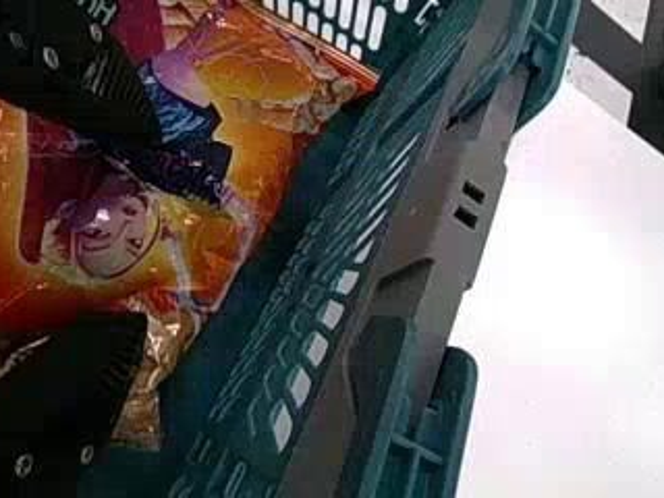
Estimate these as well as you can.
- Identify the one closer to the camera: point x=503, y=463 or point x=117, y=158.
- Point x=117, y=158.
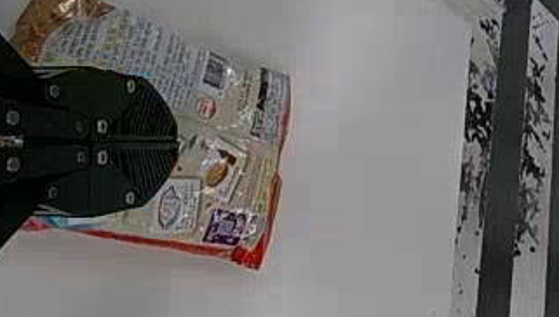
- Identify the one closer to the camera: point x=502, y=67 or point x=321, y=114.
- Point x=321, y=114.
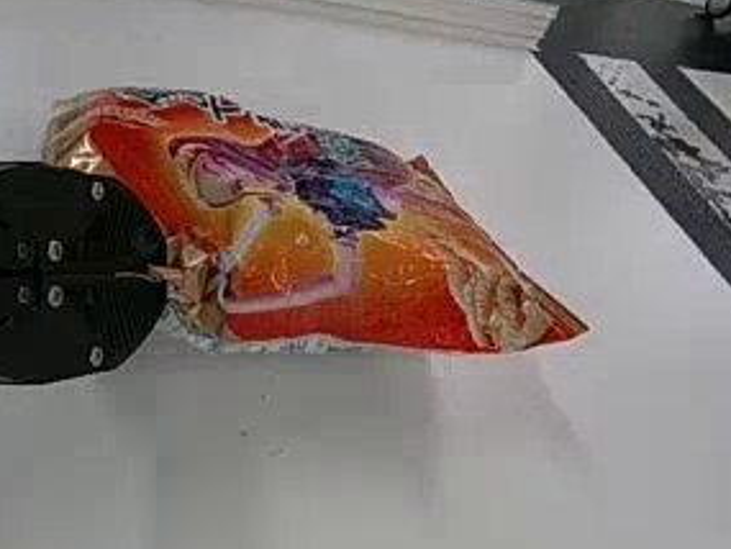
- Identify the one closer to the camera: point x=391, y=437 or point x=624, y=137.
- Point x=391, y=437.
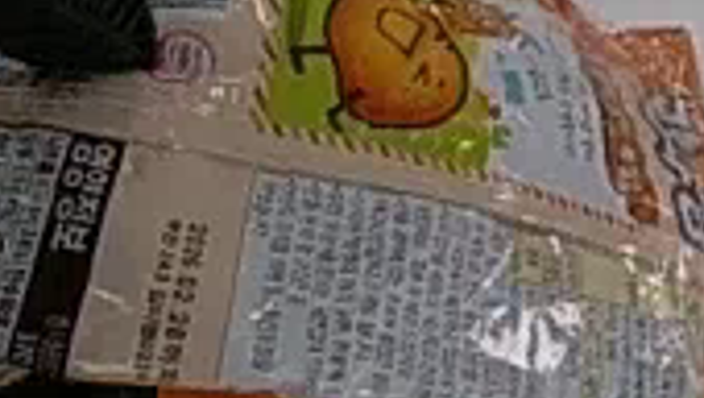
- Identify the one closer to the camera: point x=403, y=333 or point x=606, y=39.
- Point x=403, y=333.
